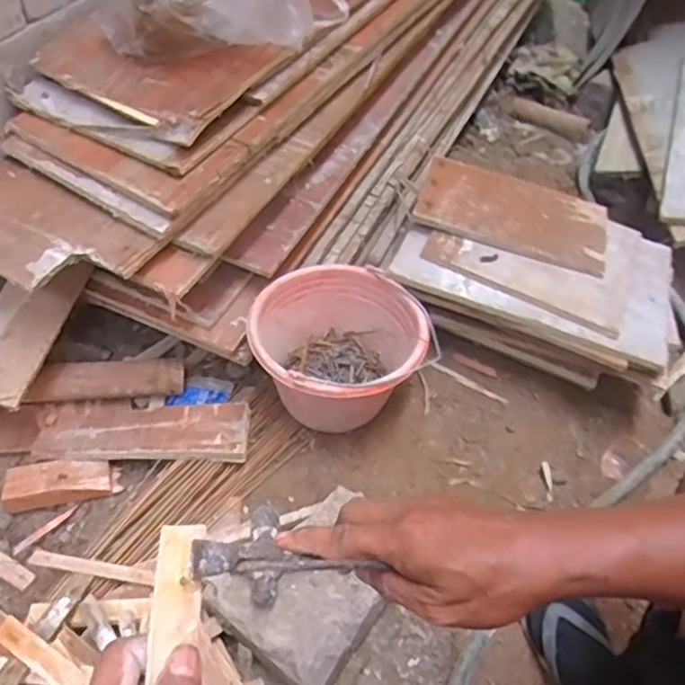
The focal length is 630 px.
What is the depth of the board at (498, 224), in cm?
104.9
